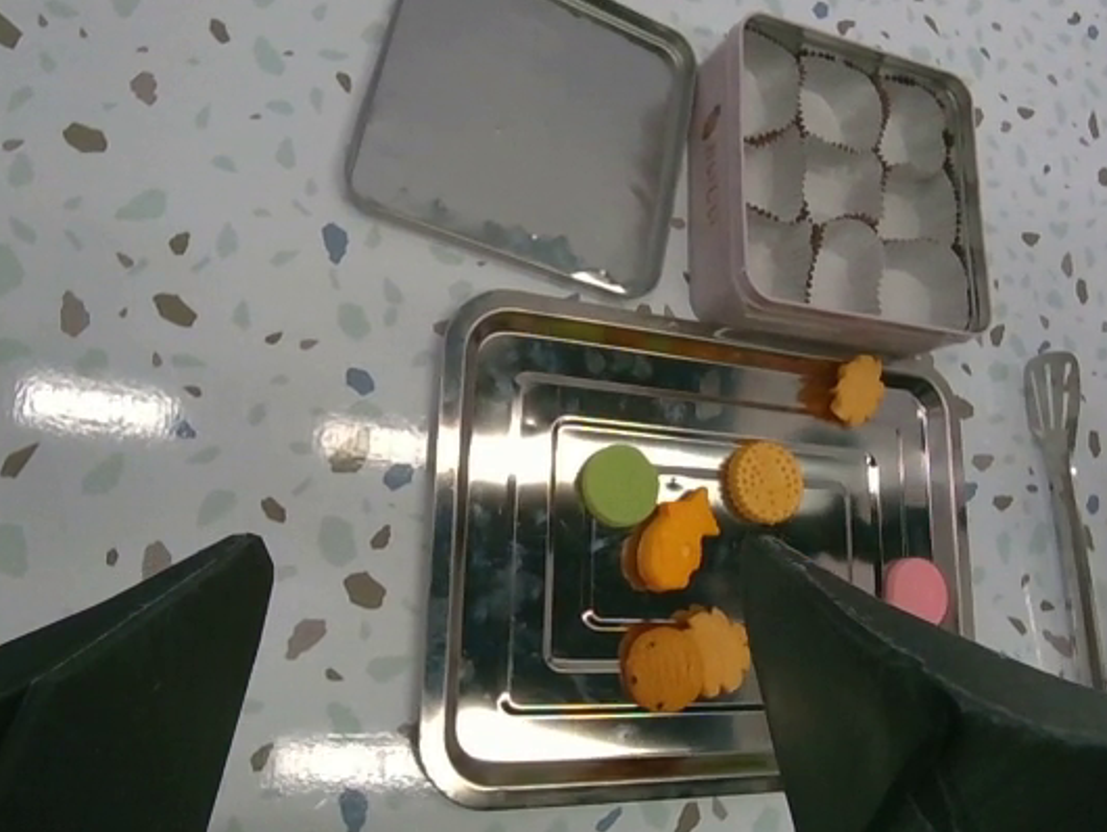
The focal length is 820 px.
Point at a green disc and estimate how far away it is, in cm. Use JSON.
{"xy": [619, 479], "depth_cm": 43.9}
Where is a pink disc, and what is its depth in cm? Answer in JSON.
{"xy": [915, 584], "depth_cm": 50.0}
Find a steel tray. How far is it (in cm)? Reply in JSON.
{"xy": [529, 724], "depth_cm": 40.6}
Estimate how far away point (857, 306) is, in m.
0.505
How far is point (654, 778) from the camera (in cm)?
41.6
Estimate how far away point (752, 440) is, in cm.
48.4
